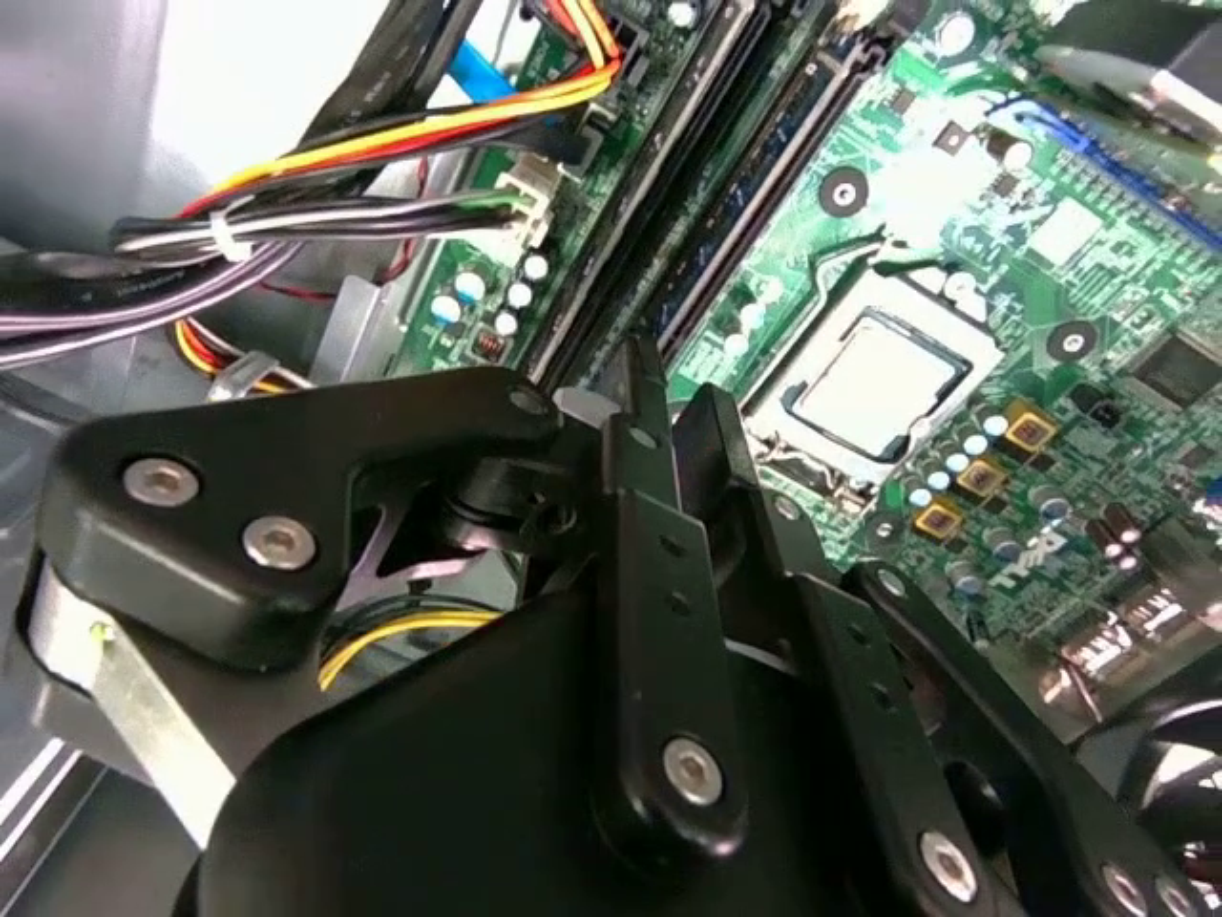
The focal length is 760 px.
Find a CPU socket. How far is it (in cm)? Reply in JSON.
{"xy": [888, 362], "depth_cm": 20.1}
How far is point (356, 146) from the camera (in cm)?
13.5
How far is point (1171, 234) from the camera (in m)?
0.181
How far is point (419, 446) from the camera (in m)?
0.095
